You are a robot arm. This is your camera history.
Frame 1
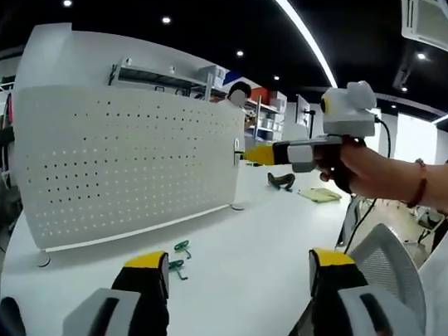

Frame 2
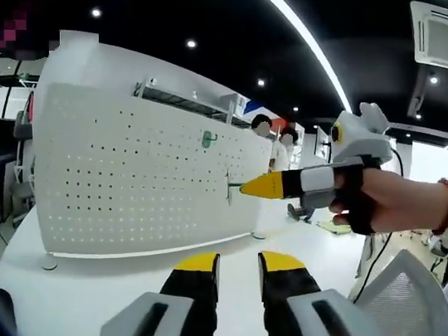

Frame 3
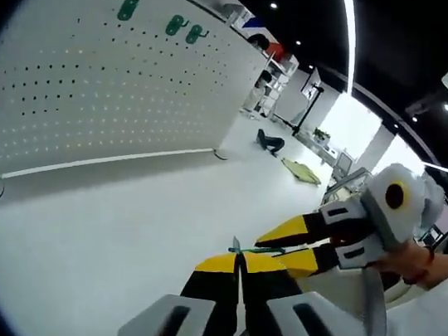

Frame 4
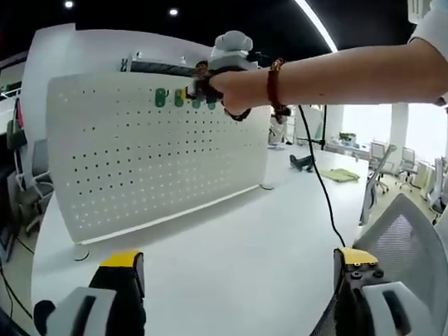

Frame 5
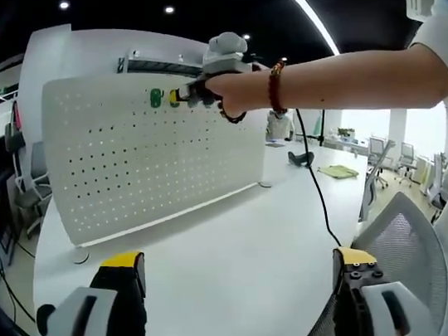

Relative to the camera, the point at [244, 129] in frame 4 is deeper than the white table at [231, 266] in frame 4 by 11.1 inches.
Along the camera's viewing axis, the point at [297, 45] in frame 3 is 146.0 inches out.
